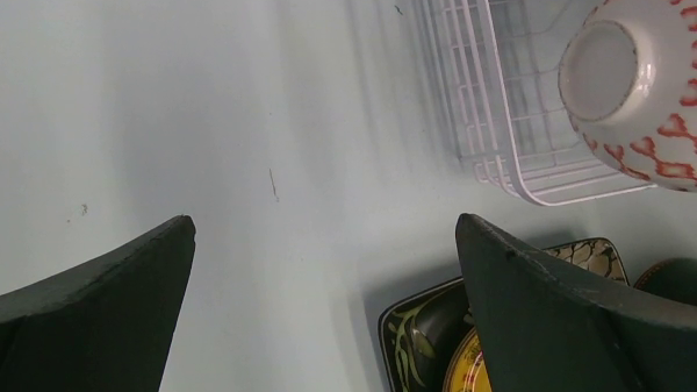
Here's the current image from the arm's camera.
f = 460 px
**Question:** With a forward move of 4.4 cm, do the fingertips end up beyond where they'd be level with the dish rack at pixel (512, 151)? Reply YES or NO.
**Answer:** NO

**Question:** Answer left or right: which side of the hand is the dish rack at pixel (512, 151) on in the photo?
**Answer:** right

